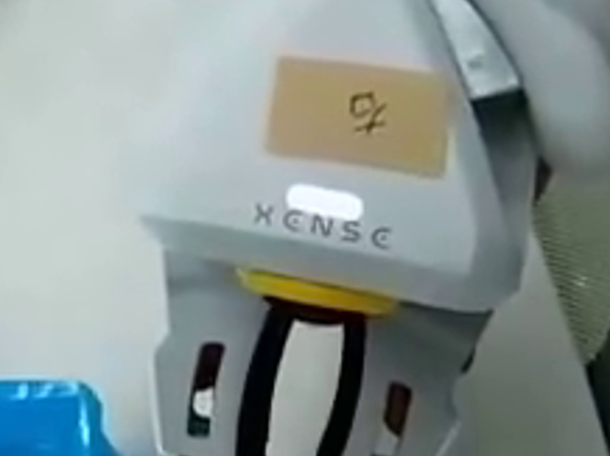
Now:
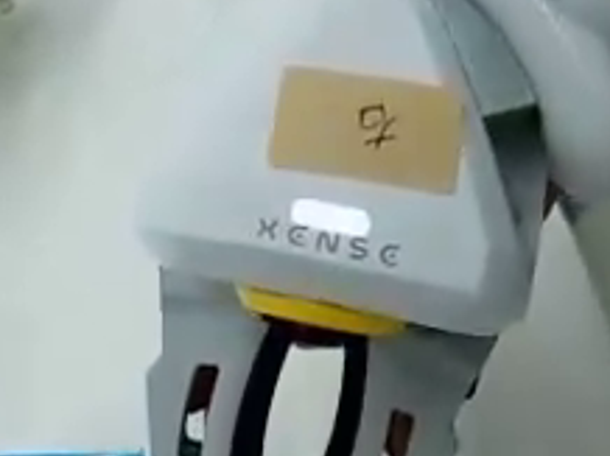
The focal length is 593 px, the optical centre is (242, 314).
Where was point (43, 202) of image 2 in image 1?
out of view
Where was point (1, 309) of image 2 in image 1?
out of view
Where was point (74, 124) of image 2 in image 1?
out of view
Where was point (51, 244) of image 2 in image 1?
out of view
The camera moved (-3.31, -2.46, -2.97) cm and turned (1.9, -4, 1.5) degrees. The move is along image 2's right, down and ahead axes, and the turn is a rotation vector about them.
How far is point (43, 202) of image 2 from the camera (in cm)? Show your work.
Match in image 1: out of view, so can't triangulate
Depth by eye ≈ 42.8 cm
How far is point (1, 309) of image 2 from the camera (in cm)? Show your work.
Match in image 1: out of view, so can't triangulate
Depth by eye ≈ 37.5 cm
